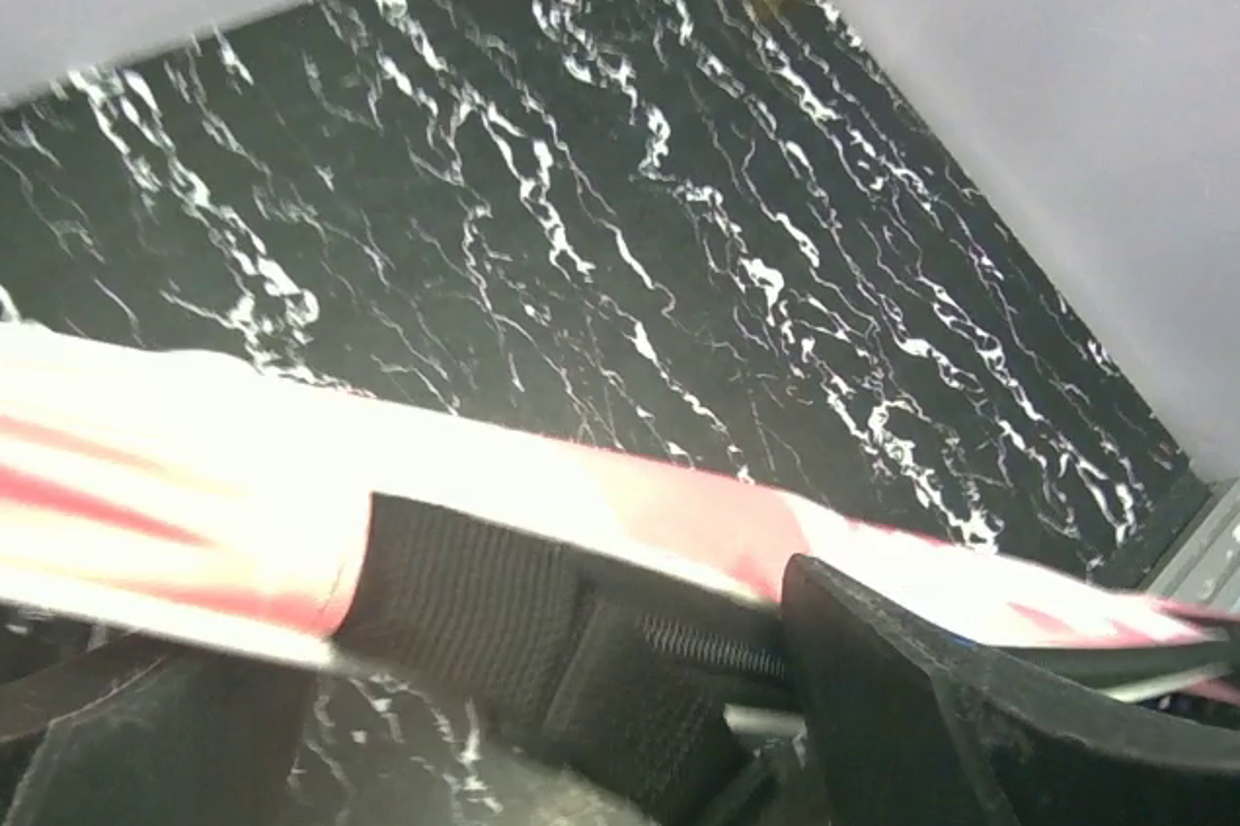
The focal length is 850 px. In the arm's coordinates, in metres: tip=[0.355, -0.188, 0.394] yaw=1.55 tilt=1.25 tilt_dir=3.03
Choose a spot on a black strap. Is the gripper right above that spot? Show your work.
Black strap: pixel (484, 612)
Going straight down, the gripper lands at: (551, 569)
Offset right in the image ≈ -0.015 m
Offset up in the image ≈ -0.012 m
Image right, in the arm's axes = (cos(yaw), sin(yaw)) = (cos(1.55), sin(1.55)) = (0.021, 1.000)
Image up, in the arm's axes = (-sin(yaw), cos(yaw)) = (-1.000, 0.021)
Move = offset right * image right + offset up * image up = -0.015 * (0.021, 1.000) + (-0.012) * (-1.000, 0.021) = (0.012, -0.015) m
Target = tip + move = (0.355, -0.188) + (0.012, -0.015) = (0.367, -0.203) m
Distance to move = sqrt(0.012^2 + (-0.015)^2) = 0.019 m
Lined up (within 0.02 m)? 0.019 < 0.02, so yes
